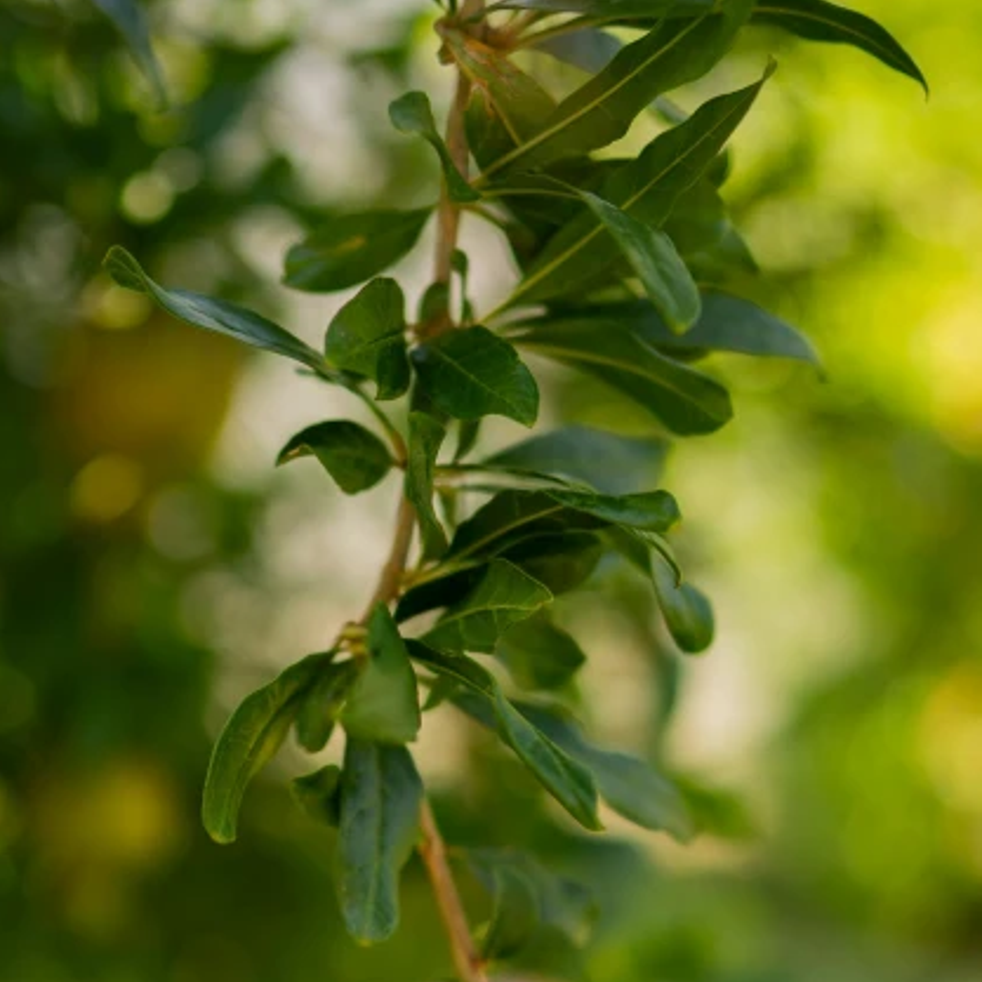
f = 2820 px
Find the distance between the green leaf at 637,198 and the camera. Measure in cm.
50.9 centimeters
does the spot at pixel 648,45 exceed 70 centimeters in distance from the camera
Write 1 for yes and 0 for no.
0
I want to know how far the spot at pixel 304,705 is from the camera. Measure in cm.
53.2 centimeters
